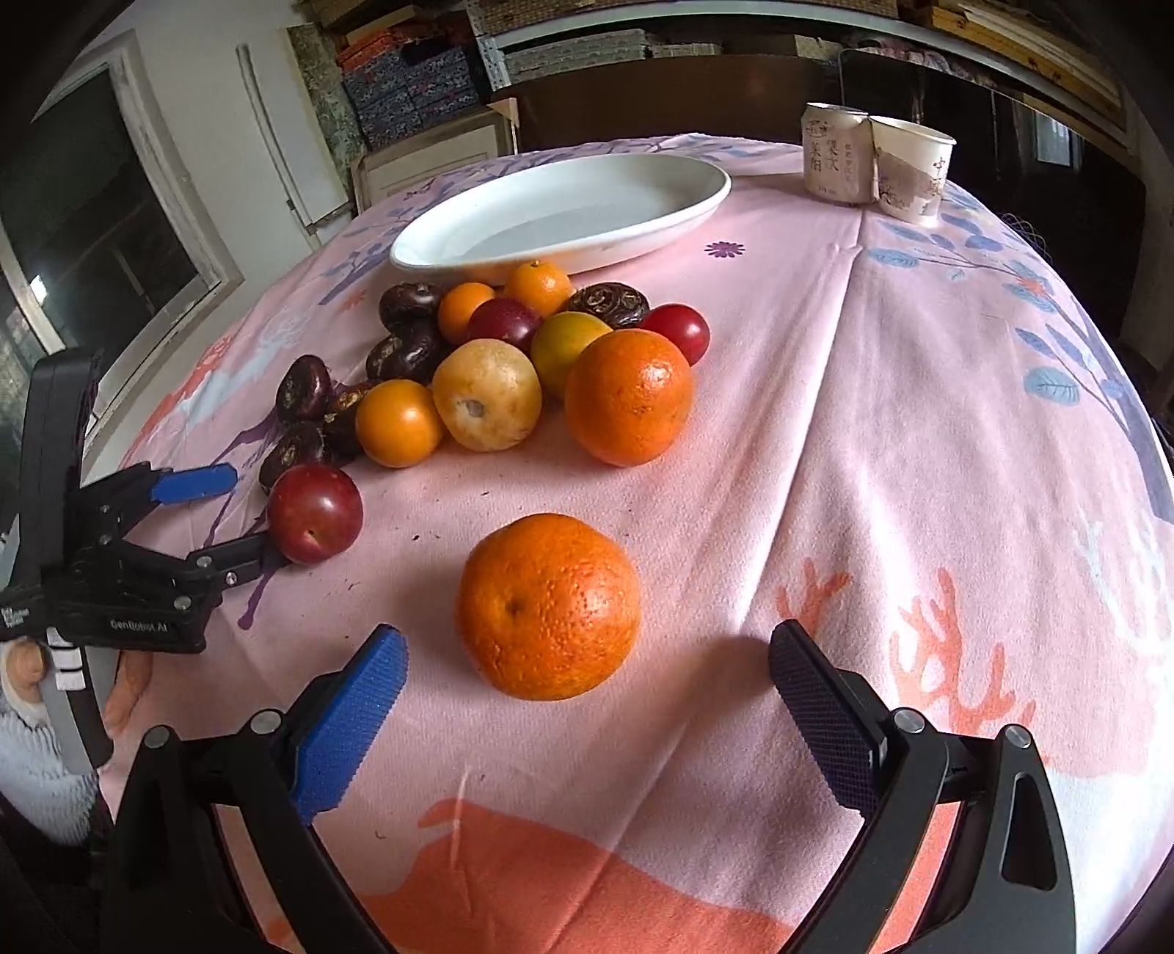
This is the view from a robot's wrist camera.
Tell me the distance between the paper cup at pixel (907, 190) and the white plate at pixel (585, 213). Measure in centimeters. Round it. Digits only. -> 27
How wide is the orange at pixel (629, 385) where the fingers would close on it? Measure in centimeters. Round it. Digits only. -> 4
please estimate depth for the orange at pixel (629, 385)
Measure in centimeters. Round it. Digits only. -> 13
